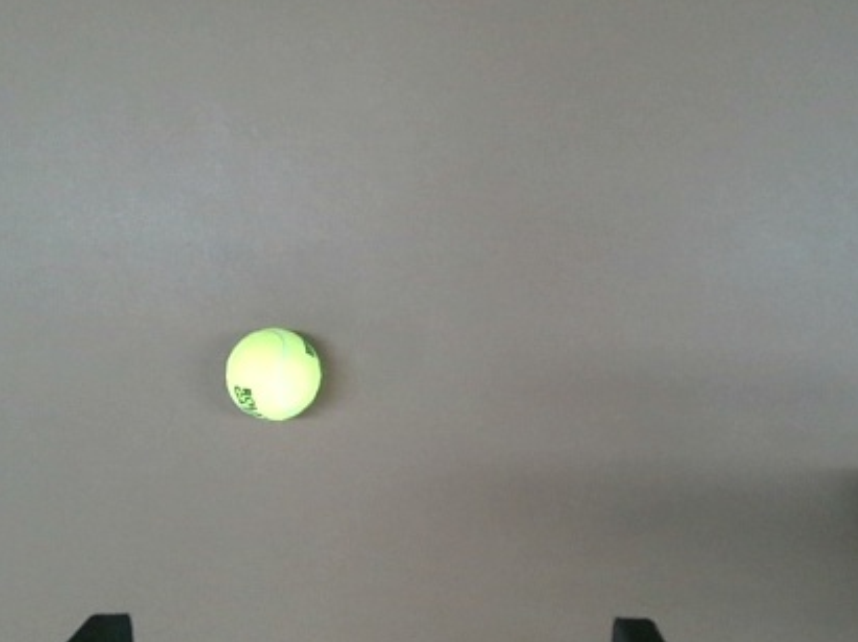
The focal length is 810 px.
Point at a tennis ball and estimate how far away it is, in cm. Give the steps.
Position in the image: (275, 371)
Endpoints: (227, 374), (321, 374)
Span in the image = 321 - 227 = 94 px
Actual span ≈ 6.7 cm
Distance from the camera = focal length · actual span / span in the image = 810 · 6.7 / 94 = 57.7 cm
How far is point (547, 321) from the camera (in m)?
0.626
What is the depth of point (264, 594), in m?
0.649
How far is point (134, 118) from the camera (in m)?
0.610
